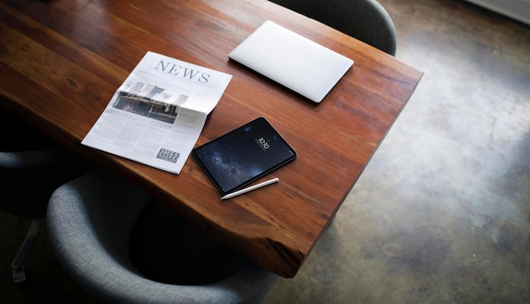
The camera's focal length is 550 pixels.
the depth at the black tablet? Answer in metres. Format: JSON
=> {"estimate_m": 1.39}
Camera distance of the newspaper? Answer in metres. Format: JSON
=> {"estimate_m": 1.47}
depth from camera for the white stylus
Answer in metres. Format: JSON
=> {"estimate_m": 1.34}
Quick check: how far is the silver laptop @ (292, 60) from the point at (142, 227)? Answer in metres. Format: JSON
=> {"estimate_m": 0.65}
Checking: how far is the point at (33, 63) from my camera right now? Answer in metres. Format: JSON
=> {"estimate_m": 1.54}
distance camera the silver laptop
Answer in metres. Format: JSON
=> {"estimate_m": 1.57}
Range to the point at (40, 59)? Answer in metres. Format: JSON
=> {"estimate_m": 1.55}
